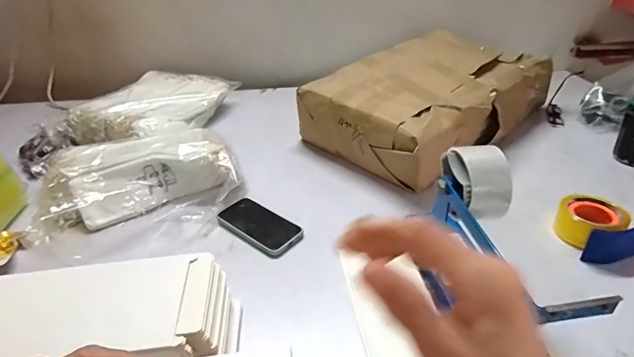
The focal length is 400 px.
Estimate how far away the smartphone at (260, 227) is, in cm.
70.6
